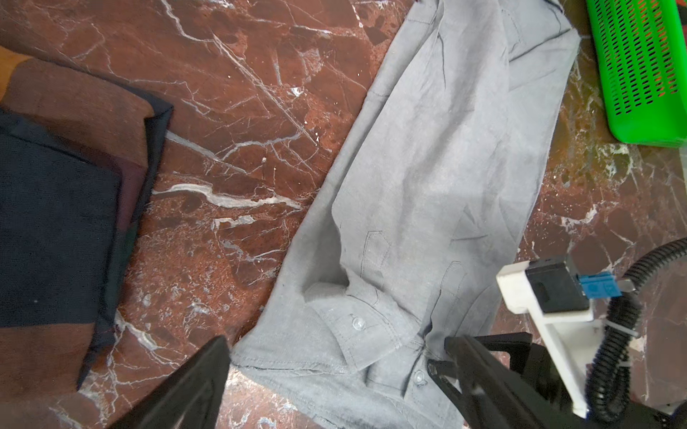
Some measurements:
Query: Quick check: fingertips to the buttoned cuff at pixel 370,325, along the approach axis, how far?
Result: 9.1 cm along the approach axis.
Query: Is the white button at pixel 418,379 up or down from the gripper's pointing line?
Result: The gripper should go down.
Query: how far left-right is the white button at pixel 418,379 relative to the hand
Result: 8.0 cm right, approximately.
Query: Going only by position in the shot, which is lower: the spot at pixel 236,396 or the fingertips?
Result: The spot at pixel 236,396 is lower in the shot.
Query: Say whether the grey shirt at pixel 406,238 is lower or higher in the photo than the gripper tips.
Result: The grey shirt at pixel 406,238 is higher in the photo.
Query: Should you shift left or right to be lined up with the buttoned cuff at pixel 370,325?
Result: For the buttoned cuff at pixel 370,325, it's right.
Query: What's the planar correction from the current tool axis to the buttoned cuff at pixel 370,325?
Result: You'd move 2.8 cm right and 9.4 cm down.
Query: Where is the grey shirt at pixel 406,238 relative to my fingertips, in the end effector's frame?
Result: The gripper should go 7.3 cm right, 5.3 cm down and 16.1 cm forward.
